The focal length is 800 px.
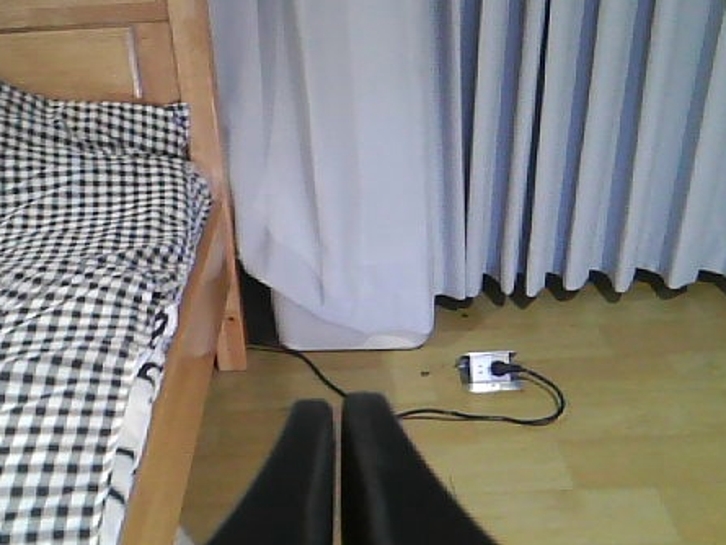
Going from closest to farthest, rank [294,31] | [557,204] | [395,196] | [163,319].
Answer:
[163,319]
[294,31]
[395,196]
[557,204]

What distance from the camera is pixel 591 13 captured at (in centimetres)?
162.5

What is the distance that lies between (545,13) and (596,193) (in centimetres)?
41.3

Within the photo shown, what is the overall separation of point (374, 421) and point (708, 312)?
192.8 centimetres

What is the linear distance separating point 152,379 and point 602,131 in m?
1.17

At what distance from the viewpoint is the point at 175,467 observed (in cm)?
103.9

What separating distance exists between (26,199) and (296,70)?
0.54 metres

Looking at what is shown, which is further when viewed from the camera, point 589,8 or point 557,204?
point 557,204

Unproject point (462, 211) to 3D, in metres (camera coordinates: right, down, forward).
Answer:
(0.217, -0.134, 1.773)

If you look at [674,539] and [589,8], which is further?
[589,8]

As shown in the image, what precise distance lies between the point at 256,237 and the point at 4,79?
0.54 meters

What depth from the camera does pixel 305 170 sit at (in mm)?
1560

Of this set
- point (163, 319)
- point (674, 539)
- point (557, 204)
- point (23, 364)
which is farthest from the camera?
point (557, 204)

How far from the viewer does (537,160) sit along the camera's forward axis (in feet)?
5.66

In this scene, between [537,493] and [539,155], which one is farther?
[539,155]

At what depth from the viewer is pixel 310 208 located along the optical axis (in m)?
1.58

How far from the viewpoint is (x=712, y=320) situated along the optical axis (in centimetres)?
183.8

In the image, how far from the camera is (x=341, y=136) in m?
1.55

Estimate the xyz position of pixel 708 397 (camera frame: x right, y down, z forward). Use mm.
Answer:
(667, 241, 1612)

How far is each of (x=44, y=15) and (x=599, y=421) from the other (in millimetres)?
1234

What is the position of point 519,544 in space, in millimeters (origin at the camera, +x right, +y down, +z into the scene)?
(245, 428, 1306)

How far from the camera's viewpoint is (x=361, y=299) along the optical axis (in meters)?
1.66

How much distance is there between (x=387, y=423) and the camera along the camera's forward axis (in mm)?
107
